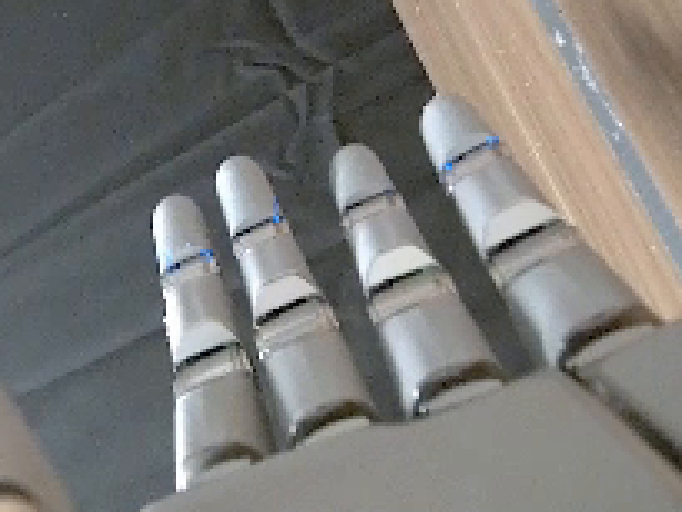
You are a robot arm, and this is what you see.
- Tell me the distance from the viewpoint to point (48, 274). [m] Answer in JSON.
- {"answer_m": 0.55}
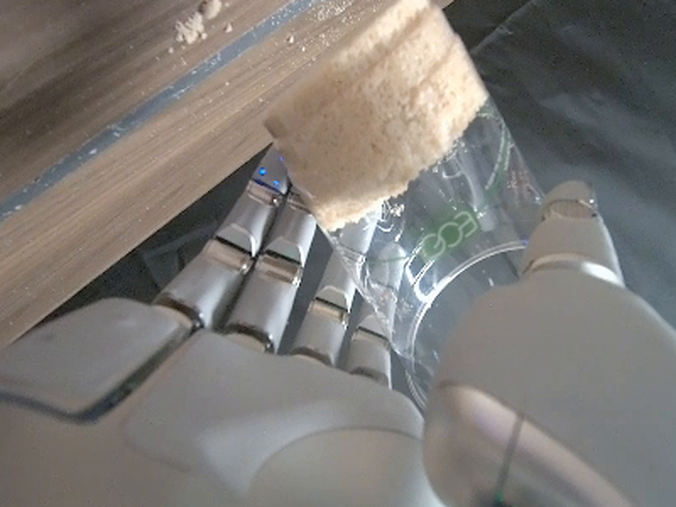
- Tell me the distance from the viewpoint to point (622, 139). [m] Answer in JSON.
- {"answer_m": 0.69}
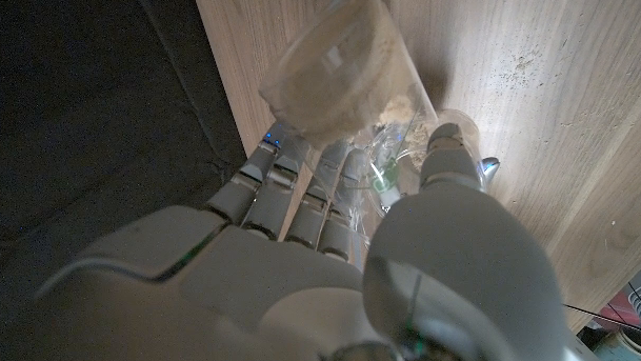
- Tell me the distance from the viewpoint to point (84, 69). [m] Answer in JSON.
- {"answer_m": 0.31}
